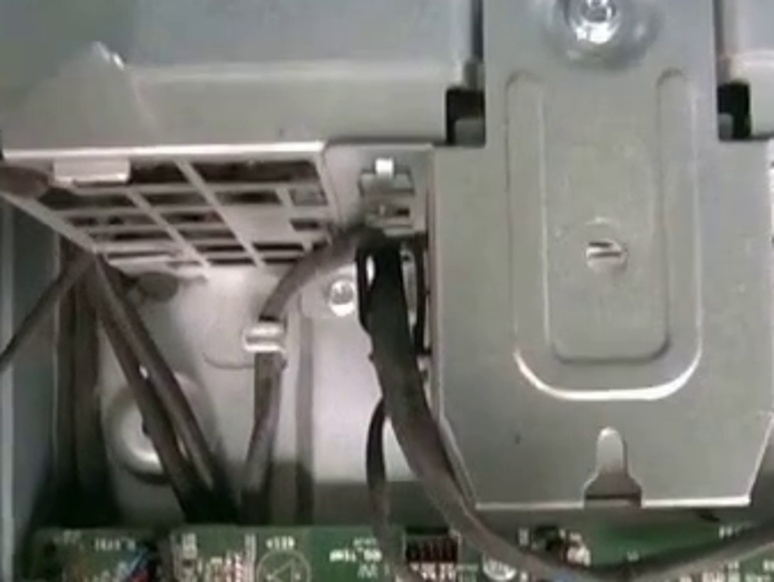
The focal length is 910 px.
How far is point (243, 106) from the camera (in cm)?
13.4
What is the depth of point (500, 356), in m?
0.13
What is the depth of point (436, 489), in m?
0.14
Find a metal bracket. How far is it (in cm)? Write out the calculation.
Pixel: (605, 351)
Opposite edges: (430, 226), (767, 215)
Size in the image = sqrt((767 - 430)**2 + (226 - 215)**2) = 337 px
True size ~ 4.8 cm
Depth = focal length * true size / size in the image = 910 * 4.8 / 337 = 13.0 cm
